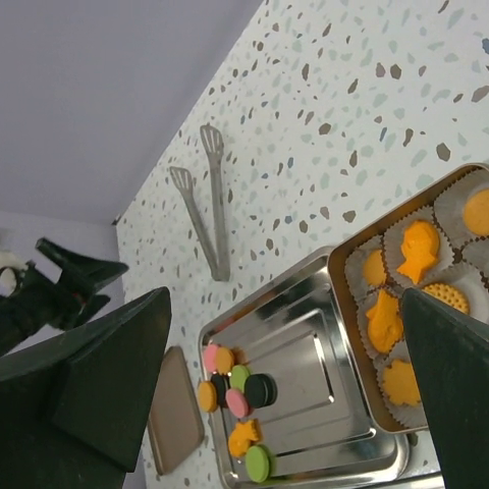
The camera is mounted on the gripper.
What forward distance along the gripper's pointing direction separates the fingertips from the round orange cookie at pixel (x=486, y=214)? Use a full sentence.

The approach-axis offset between the TCP and the round orange cookie at pixel (x=486, y=214) is 0.160 m.

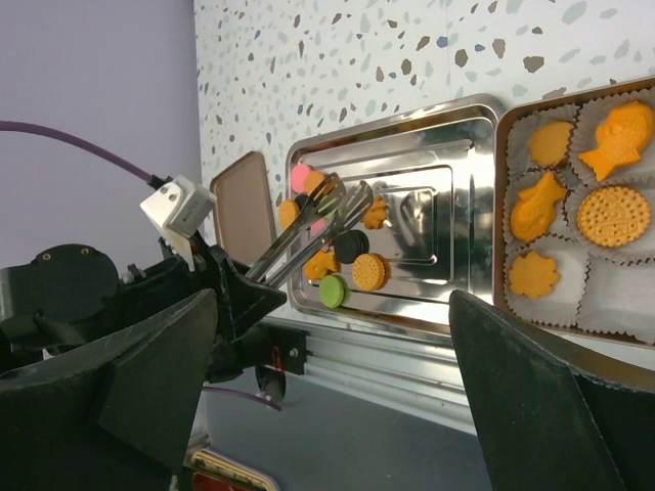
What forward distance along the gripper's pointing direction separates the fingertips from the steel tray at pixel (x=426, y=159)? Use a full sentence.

The approach-axis offset between the TCP and the steel tray at pixel (x=426, y=159) is 0.290 m.

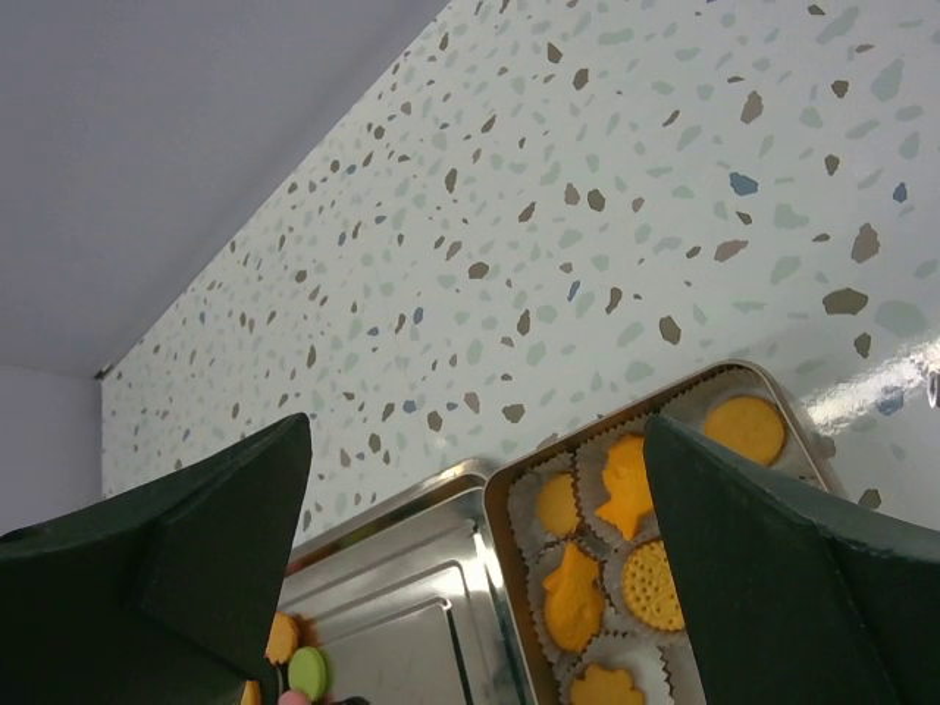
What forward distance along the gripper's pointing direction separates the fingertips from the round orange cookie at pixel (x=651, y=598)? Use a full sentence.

The approach-axis offset between the TCP and the round orange cookie at pixel (x=651, y=598) is 0.021 m.

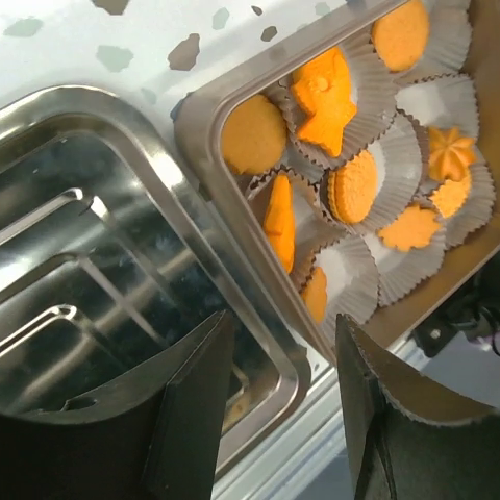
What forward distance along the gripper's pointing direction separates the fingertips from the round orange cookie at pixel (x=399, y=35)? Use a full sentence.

The approach-axis offset between the TCP and the round orange cookie at pixel (x=399, y=35) is 0.178 m.

